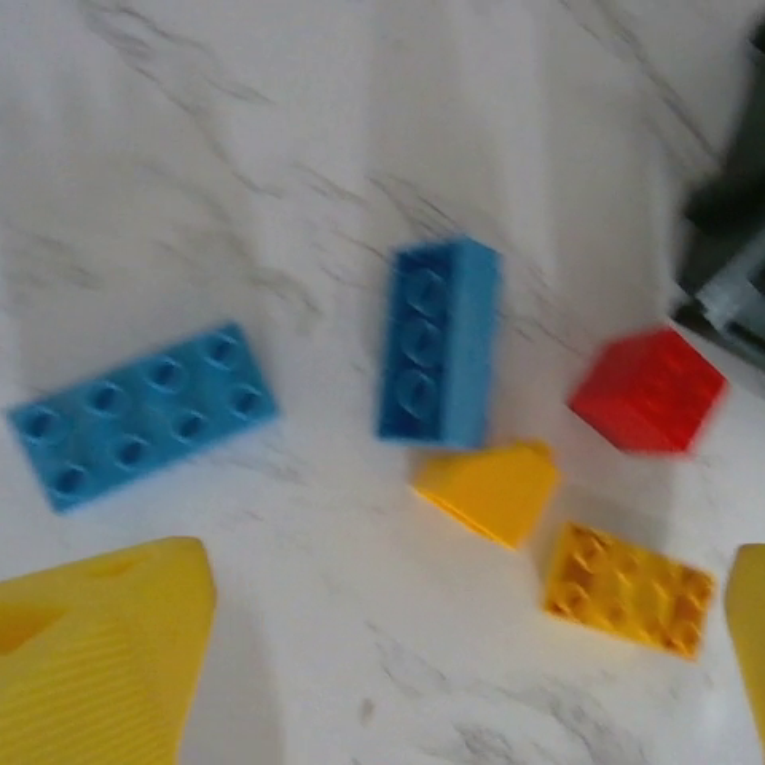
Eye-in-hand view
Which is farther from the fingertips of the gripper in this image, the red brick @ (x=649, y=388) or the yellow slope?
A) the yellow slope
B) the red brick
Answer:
B
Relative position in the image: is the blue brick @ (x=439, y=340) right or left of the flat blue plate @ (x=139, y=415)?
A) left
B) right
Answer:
B
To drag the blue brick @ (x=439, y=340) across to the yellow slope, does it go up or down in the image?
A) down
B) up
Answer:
A
